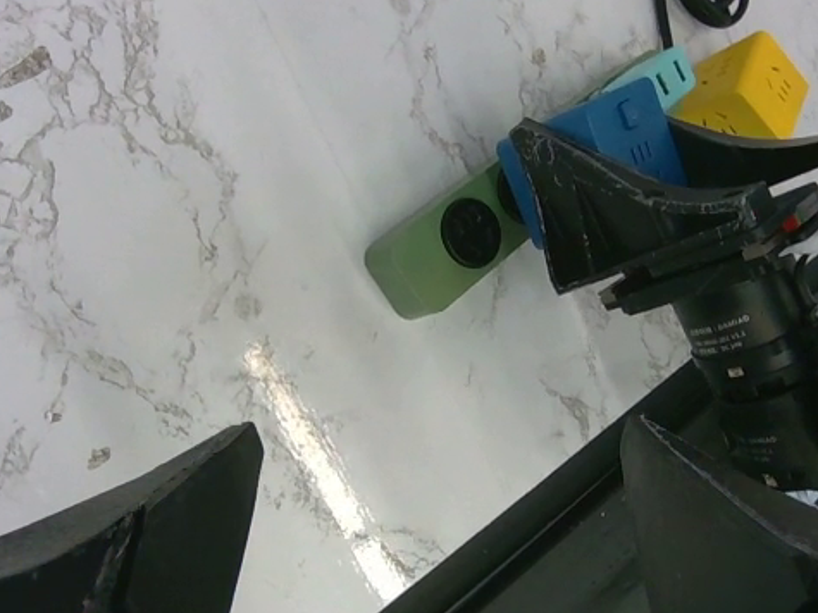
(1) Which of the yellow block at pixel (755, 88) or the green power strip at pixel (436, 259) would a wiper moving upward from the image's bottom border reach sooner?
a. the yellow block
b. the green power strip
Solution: b
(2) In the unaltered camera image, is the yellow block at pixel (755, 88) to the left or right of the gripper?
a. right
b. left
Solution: a
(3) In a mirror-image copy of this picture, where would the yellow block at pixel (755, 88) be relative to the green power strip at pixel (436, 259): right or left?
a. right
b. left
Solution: b
